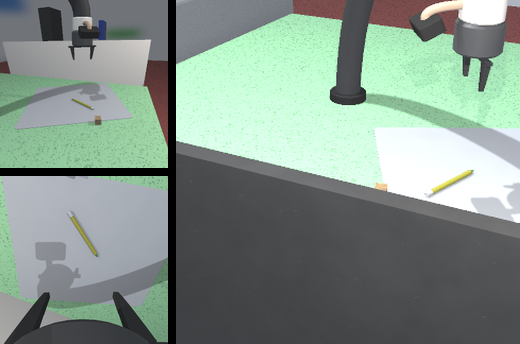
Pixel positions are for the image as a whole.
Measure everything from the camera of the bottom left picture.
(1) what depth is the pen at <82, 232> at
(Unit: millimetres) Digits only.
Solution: 273
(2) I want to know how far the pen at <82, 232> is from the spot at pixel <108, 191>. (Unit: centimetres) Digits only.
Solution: 10.5
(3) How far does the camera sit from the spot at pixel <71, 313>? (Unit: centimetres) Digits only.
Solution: 41.7
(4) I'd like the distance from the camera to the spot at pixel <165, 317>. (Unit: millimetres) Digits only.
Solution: 450
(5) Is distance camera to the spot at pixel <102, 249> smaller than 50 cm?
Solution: Yes
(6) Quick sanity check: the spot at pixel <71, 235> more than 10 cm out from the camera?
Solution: Yes
